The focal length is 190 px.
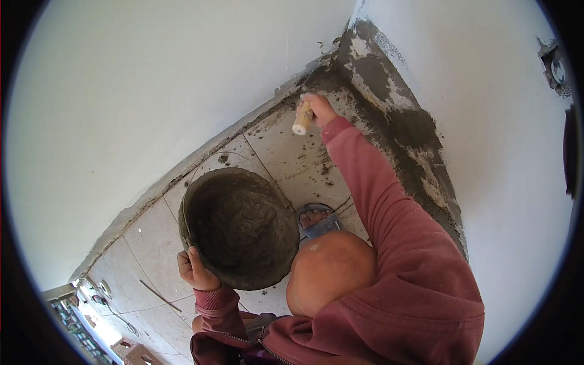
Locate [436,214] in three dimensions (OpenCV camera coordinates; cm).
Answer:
(52.3, 22.3, 50.0)

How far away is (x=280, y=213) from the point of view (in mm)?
462

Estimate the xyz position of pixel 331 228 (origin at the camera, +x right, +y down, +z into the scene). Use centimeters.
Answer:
(11.7, 22.6, 52.0)

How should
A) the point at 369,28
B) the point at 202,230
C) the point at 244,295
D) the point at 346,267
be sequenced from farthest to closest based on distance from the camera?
the point at 244,295
the point at 202,230
the point at 369,28
the point at 346,267

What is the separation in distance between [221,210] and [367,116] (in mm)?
558

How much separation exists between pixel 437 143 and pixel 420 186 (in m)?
0.233

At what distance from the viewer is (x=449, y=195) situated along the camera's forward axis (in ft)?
1.291

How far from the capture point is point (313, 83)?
0.632 meters

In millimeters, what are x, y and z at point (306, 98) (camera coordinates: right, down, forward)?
(35, -136, 454)

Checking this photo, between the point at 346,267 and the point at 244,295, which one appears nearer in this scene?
the point at 346,267

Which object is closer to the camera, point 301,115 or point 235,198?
point 301,115

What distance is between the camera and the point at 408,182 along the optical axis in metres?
0.576

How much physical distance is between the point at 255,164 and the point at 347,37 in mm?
478

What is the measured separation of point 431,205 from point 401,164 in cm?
19.7

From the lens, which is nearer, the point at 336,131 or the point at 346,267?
the point at 346,267

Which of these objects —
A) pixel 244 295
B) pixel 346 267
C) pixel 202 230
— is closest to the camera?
pixel 346 267

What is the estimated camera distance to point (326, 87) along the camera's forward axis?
24.47 inches

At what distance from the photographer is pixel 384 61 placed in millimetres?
381

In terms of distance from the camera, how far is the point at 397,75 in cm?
37.0

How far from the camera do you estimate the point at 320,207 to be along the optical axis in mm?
551

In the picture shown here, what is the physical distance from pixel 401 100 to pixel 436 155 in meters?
0.175

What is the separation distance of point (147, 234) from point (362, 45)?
1.018m

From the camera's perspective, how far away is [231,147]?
1.968ft
